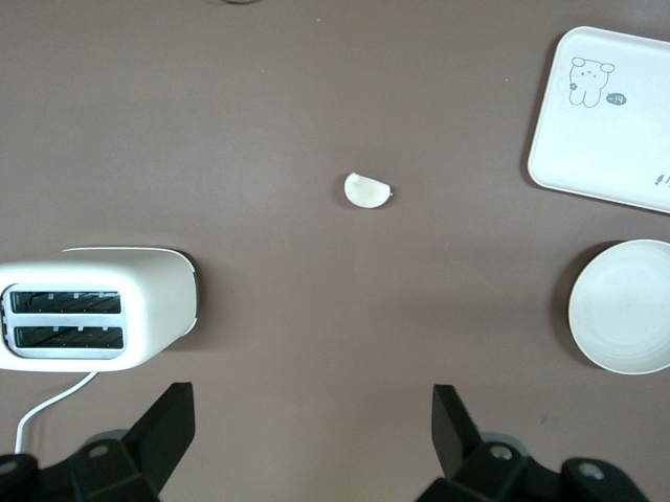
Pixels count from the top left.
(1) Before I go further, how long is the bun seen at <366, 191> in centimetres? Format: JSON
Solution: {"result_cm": 6.4}
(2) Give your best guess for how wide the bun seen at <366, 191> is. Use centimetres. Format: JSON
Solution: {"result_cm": 4.0}
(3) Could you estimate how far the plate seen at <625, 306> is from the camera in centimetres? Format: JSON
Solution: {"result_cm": 60.1}
